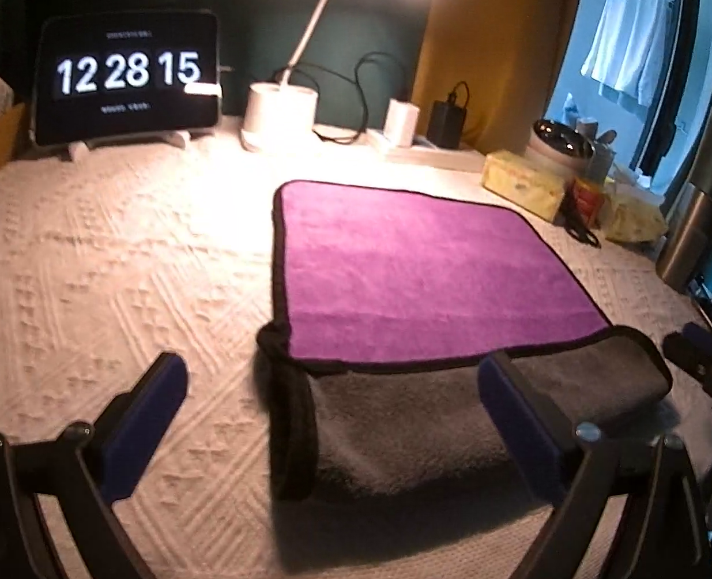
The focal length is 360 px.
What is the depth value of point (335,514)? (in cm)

I'd say 12.8 centimetres.

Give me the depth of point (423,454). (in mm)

It's 138 millimetres away.

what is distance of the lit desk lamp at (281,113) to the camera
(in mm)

399 millimetres from the camera.

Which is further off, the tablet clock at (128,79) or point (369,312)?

The tablet clock at (128,79) is more distant.

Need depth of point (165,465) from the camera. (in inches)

The depth is 4.8 inches.

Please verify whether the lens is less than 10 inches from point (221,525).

yes

